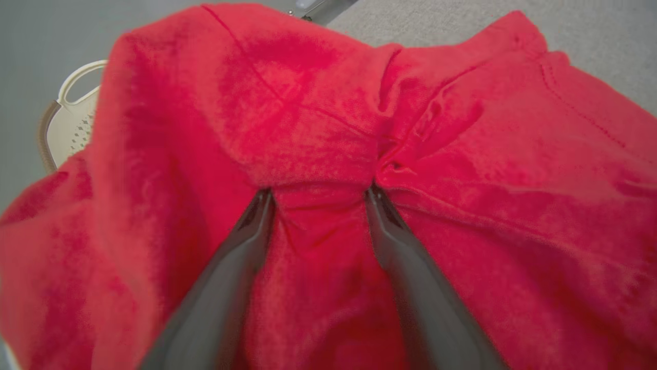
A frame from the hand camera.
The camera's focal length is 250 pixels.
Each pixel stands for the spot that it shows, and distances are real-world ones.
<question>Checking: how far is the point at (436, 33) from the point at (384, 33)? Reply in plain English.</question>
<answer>It comes to 34 millimeters.</answer>
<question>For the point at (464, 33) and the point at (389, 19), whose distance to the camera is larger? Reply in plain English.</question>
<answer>Probably the point at (389, 19).</answer>
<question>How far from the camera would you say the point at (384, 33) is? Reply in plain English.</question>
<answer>Somewhere near 169 millimeters.</answer>
